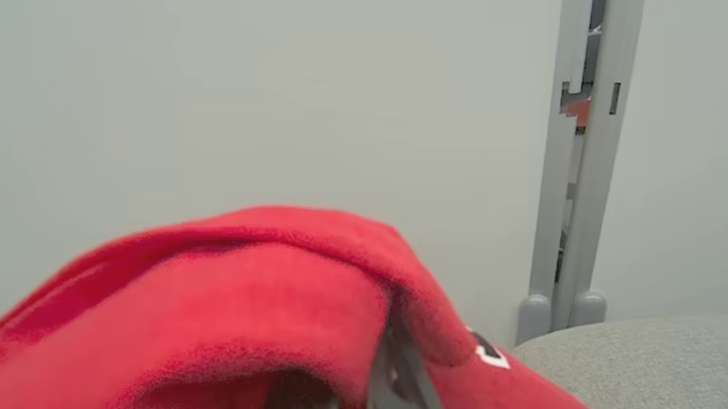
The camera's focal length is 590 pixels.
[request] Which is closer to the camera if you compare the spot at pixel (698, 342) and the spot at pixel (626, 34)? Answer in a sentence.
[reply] In the depth comparison of the spot at pixel (698, 342) and the spot at pixel (626, 34), the closer one is the spot at pixel (698, 342).
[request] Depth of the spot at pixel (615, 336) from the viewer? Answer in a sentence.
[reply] The distance from the camera to the spot at pixel (615, 336) comes out to 18.1 inches.
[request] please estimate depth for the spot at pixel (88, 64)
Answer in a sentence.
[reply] The camera is separated from the spot at pixel (88, 64) by 26.3 inches.
